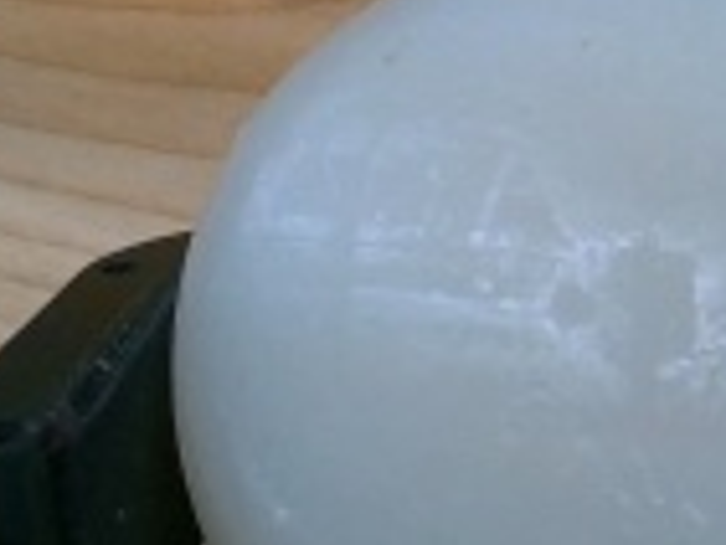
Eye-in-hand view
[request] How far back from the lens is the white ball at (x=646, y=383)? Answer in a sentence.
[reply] The white ball at (x=646, y=383) sits 0.065 metres from the camera.
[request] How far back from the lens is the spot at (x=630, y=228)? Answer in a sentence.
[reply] The spot at (x=630, y=228) sits 0.068 metres from the camera.
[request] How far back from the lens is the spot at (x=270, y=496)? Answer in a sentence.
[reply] The spot at (x=270, y=496) sits 0.071 metres from the camera.
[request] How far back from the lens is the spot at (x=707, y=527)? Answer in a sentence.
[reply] The spot at (x=707, y=527) sits 0.062 metres from the camera.
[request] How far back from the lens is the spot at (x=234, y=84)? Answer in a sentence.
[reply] The spot at (x=234, y=84) sits 0.156 metres from the camera.
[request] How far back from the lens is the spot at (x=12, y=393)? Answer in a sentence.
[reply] The spot at (x=12, y=393) sits 0.076 metres from the camera.
